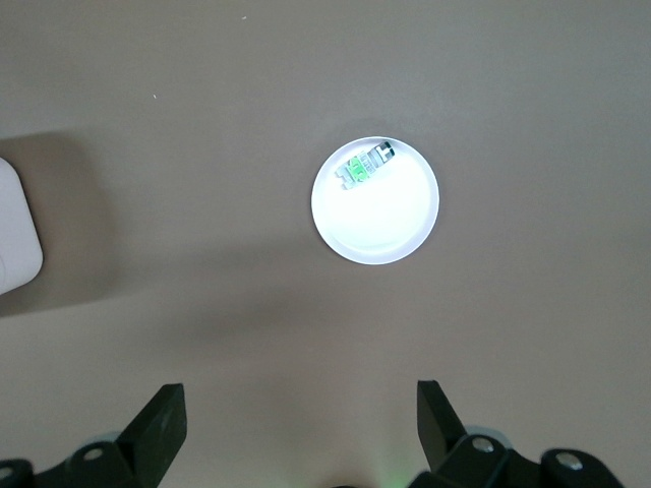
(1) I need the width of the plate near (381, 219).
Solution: Looks like 18.9 cm.
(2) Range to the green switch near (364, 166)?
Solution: About 55.7 cm.
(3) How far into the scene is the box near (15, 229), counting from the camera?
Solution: Its depth is about 53.8 cm.
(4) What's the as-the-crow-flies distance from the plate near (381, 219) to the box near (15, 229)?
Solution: Around 51.5 cm, point to point.
